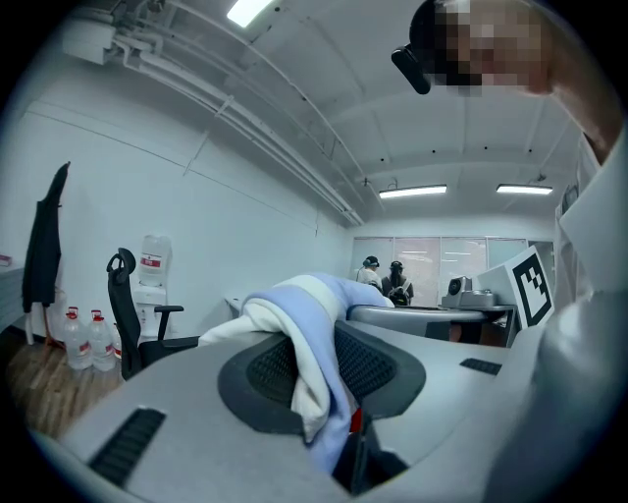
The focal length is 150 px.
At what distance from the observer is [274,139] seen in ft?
4.710

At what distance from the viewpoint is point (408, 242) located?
2952mm

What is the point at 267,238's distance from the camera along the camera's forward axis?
6.786 feet

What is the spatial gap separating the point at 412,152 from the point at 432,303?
2939 mm

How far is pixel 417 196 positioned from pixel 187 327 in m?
4.674

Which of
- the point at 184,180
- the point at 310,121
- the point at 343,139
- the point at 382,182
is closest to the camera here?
the point at 184,180

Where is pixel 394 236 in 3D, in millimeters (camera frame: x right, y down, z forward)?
(1871, -293, 3163)

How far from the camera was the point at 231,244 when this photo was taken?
1655 millimetres

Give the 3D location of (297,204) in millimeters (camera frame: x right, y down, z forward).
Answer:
(-281, -782, 2554)

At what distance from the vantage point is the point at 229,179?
62.14 inches

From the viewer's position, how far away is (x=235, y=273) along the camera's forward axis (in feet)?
5.612

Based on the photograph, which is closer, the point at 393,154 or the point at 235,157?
the point at 235,157

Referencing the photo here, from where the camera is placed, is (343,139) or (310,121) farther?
(343,139)

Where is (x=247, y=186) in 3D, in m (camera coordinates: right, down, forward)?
(-0.875, -0.835, 1.791)

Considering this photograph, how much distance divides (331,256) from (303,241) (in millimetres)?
961

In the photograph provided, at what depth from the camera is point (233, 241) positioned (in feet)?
5.494

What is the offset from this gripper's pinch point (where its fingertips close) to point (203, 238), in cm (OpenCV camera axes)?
(-120.4, -17.0, 128.6)

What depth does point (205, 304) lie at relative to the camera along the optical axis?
1.403 meters

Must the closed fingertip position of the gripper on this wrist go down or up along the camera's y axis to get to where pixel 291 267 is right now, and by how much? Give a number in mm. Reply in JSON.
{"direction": "down", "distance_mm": 261}

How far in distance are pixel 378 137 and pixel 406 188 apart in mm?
1012

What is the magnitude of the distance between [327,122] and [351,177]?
1.924 metres

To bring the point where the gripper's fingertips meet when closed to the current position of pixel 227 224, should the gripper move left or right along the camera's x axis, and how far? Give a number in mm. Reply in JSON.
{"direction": "left", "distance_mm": 1035}

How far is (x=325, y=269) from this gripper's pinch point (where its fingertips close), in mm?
3117

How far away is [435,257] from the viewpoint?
2563mm

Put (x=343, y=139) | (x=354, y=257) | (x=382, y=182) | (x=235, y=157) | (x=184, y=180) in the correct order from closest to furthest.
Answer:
(x=184, y=180) < (x=235, y=157) < (x=343, y=139) < (x=382, y=182) < (x=354, y=257)

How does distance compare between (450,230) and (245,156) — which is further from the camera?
(450,230)

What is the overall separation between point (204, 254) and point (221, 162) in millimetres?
1115
